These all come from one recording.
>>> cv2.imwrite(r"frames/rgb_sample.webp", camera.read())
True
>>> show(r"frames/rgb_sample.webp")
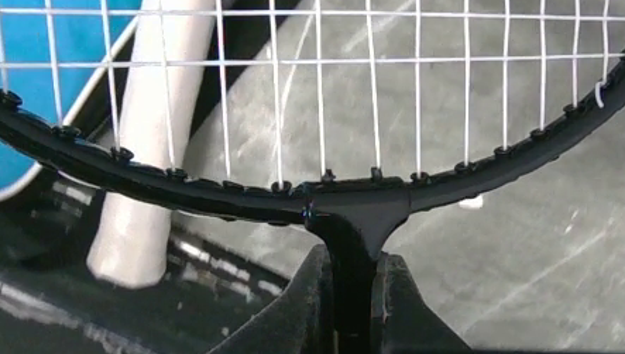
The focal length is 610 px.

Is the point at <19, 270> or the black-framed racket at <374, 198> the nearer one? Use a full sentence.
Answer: Between the point at <19, 270> and the black-framed racket at <374, 198>, the lens is nearest to the black-framed racket at <374, 198>.
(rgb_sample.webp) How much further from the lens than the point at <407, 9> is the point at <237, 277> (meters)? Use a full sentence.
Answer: Relative to the point at <407, 9>, the point at <237, 277> is further back by 0.052m.
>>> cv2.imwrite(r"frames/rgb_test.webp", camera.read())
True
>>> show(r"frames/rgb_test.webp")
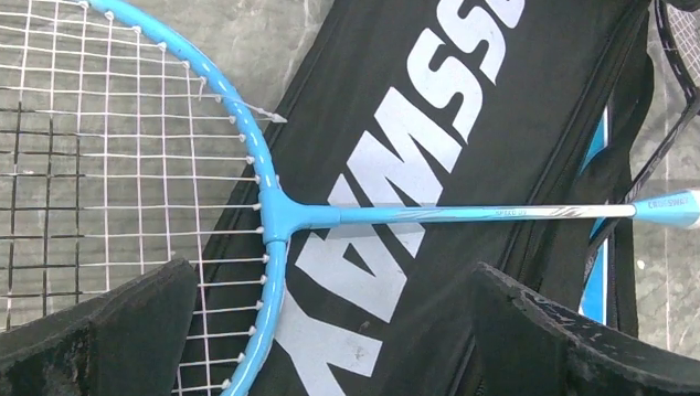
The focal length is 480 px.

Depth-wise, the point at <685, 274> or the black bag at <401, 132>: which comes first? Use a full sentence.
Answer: Weighing the point at <685, 274> against the black bag at <401, 132> for camera distance, the nearer is the black bag at <401, 132>.
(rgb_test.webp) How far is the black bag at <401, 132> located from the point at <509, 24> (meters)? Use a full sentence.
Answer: The straight-line distance between the black bag at <401, 132> and the point at <509, 24> is 0.111m.
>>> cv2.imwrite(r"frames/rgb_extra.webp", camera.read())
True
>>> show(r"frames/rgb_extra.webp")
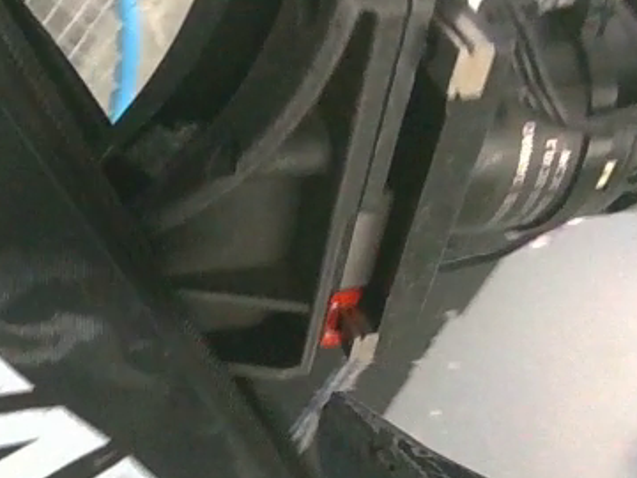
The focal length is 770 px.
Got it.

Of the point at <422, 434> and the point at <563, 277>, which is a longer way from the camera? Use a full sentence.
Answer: Between the point at <422, 434> and the point at <563, 277>, the object deeper in the scene is the point at <563, 277>.
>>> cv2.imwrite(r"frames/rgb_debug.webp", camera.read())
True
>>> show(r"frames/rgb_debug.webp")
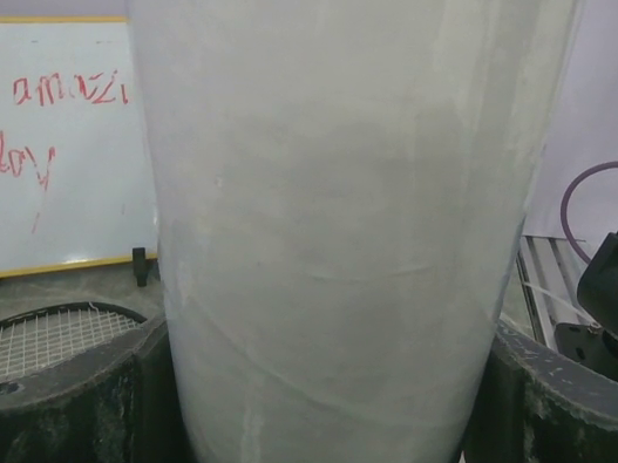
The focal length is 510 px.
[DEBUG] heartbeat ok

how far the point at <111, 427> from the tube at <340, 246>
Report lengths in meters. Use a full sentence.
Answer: distance from the point at <111, 427> to the tube at <340, 246> is roughly 0.048m
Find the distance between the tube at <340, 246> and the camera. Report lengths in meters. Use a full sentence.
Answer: The distance from the camera to the tube at <340, 246> is 0.064m.
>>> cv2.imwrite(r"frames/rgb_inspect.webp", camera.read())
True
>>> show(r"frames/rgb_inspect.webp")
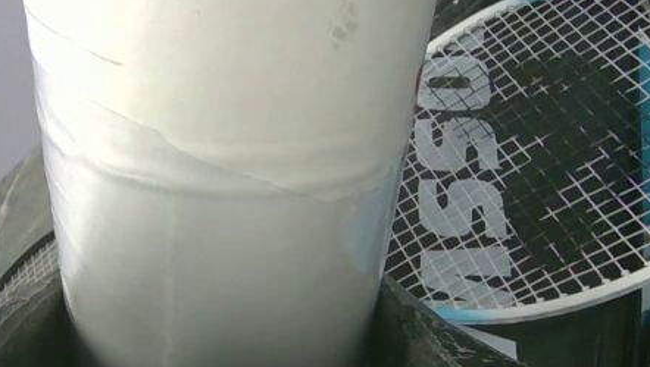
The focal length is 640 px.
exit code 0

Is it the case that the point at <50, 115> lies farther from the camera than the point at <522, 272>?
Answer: No.
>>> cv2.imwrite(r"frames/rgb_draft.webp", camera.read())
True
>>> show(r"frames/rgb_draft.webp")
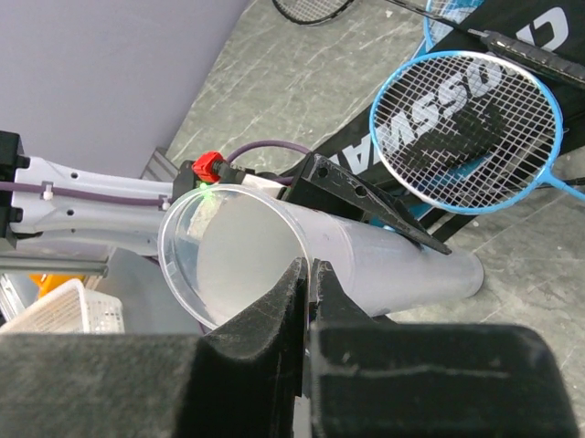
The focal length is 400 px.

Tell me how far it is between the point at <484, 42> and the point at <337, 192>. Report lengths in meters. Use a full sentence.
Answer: The actual distance between the point at <484, 42> and the point at <337, 192> is close to 0.344m.
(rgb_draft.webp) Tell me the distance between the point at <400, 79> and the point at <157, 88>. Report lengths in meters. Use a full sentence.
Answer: The point at <400, 79> and the point at <157, 88> sit about 0.505m from each other.
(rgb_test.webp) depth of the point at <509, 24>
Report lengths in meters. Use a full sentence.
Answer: The distance from the camera to the point at <509, 24> is 0.282m.
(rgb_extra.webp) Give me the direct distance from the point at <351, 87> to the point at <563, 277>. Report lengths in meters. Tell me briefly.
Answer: Straight-line distance, the point at <351, 87> to the point at <563, 277>: 0.491m.
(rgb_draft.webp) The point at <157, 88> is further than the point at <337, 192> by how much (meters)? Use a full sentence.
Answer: Along the viewing axis, the point at <157, 88> lies beyond the point at <337, 192> by 0.518m.
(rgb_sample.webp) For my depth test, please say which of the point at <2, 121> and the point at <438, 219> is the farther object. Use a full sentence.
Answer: Of the pair the point at <2, 121> and the point at <438, 219>, the one farther out is the point at <438, 219>.
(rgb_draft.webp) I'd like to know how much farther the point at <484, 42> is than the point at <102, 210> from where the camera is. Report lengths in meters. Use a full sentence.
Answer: Behind the point at <102, 210>, at a greater camera distance, sits the point at <484, 42>, by 0.097m.
